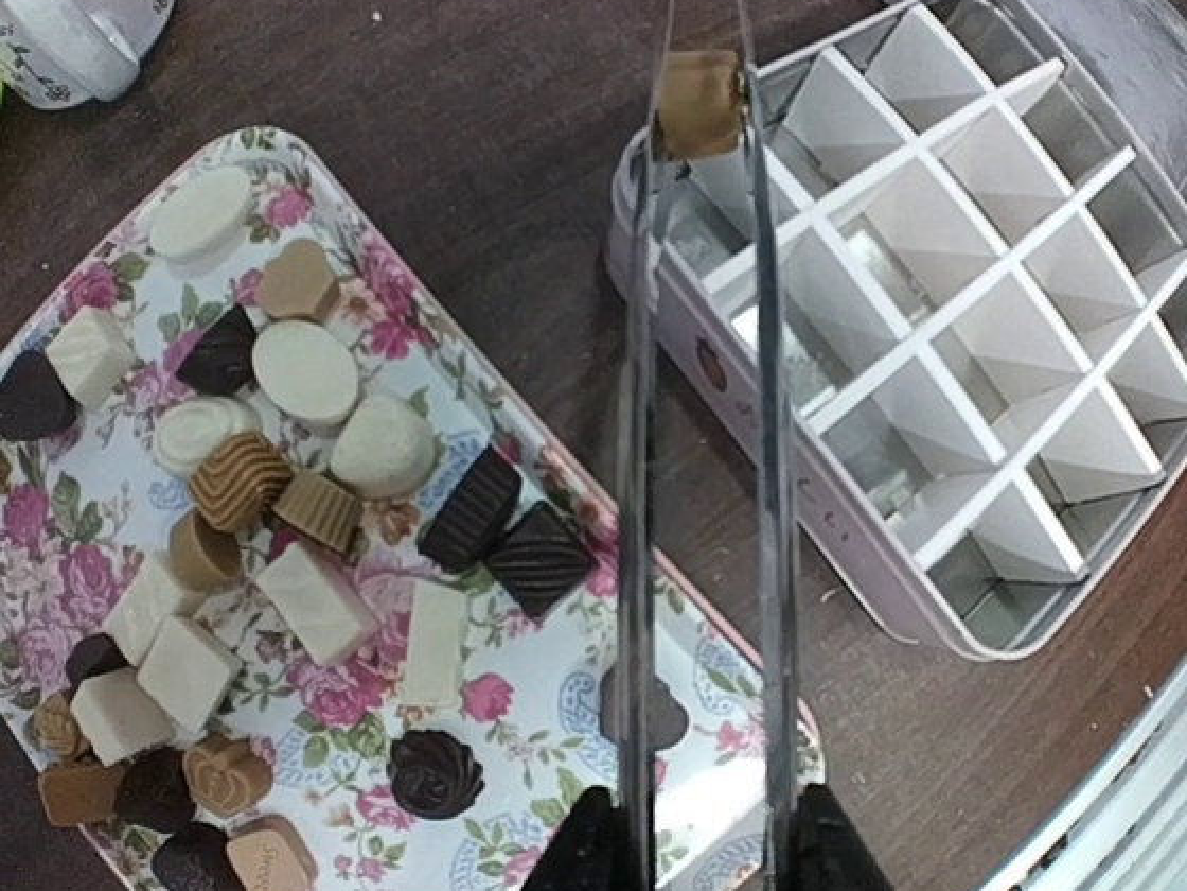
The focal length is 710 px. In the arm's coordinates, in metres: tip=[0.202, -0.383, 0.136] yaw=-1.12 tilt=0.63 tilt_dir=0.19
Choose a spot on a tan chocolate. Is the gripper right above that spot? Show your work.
Tan chocolate: pixel (242, 478)
Where the gripper would land: (628, 686)
Error right in the image ≈ -0.113 m
Error up in the image ≈ 0.056 m
Image right, in the arm's axes = (cos(yaw), sin(yaw)) = (cos(-1.12), sin(-1.12)) = (0.436, -0.900)
Image up, in the arm's axes = (-sin(yaw), cos(yaw)) = (0.900, 0.436)
Move = error right × image right + error up × image up = -0.113 × (0.436, -0.900) + 0.056 × (0.900, 0.436) = (0.001, 0.126) m
Target = tip + move = (0.202, -0.383) + (0.001, 0.126) = (0.203, -0.257) m
Distance to move = √(0.001² + 0.126²) = 0.126 m
Lined up (within 0.02 m)? 0.126 ≥ 0.02, so no
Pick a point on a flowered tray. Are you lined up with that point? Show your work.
Flowered tray: pixel (87, 505)
Where the gripper would land: (628, 686)
Error right in the image ≈ -0.191 m
Error up in the image ≈ 0.046 m
Image right, in the arm's axes = (cos(yaw), sin(yaw)) = (cos(-1.12), sin(-1.12)) = (0.436, -0.900)
Image up, in the arm's axes = (-sin(yaw), cos(yaw)) = (0.900, 0.436)
Move = error right × image right + error up × image up = -0.191 × (0.436, -0.900) + 0.046 × (0.900, 0.436) = (-0.042, 0.192) m
Target = tip + move = (0.202, -0.383) + (-0.042, 0.192) = (0.160, -0.191) m
Distance to move = √((-0.042)² + 0.192²) = 0.197 m
Lined up (within 0.02 m)? 0.197 ≥ 0.02, so no
